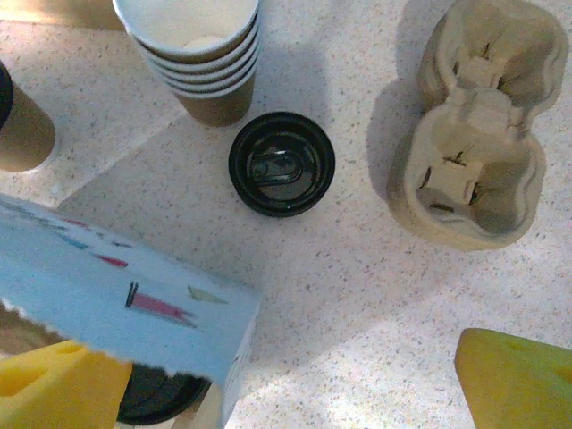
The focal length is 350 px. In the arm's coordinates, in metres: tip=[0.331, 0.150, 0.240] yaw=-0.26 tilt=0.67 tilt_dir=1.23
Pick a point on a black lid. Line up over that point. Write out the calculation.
Black lid: at (281, 160)
Where the gripper would land: (275, 309)
Offset right in the picture ≈ 0.005 m
Offset up in the picture ≈ 0.131 m
Picture right, in the arm's axes = (cos(yaw), sin(yaw)) = (cos(-0.26), sin(-0.26)) = (0.966, -0.257)
Picture up, in the arm's axes = (-sin(yaw), cos(yaw)) = (0.257, 0.966)
Move = offset right * picture right + offset up * picture up = 0.005 * (0.966, -0.257) + 0.131 * (0.257, 0.966) = (0.038, 0.125) m
New position = tip + move = (0.331, 0.150) + (0.038, 0.125) = (0.369, 0.275) m
Distance to move = sqrt(0.038^2 + 0.125^2) = 0.131 m
Lined up already (within 0.02 m)? 0.131 >= 0.02, so no
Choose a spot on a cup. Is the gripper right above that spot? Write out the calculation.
Cup: at (27, 127)
Where the gripper would land: (275, 309)
Offset right in the picture ≈ -0.200 m
Offset up in the picture ≈ 0.145 m
Picture right, in the arm's axes = (cos(yaw), sin(yaw)) = (cos(-0.26), sin(-0.26)) = (0.966, -0.257)
Picture up, in the arm's axes = (-sin(yaw), cos(yaw)) = (0.257, 0.966)
Move = offset right * picture right + offset up * picture up = -0.200 * (0.966, -0.257) + 0.145 * (0.257, 0.966) = (-0.156, 0.191) m
New position = tip + move = (0.331, 0.150) + (-0.156, 0.191) = (0.175, 0.341) m
Distance to move = sqrt((-0.156)^2 + 0.191^2) = 0.247 m
Lined up (within 0.02 m)? 0.247 >= 0.02, so no
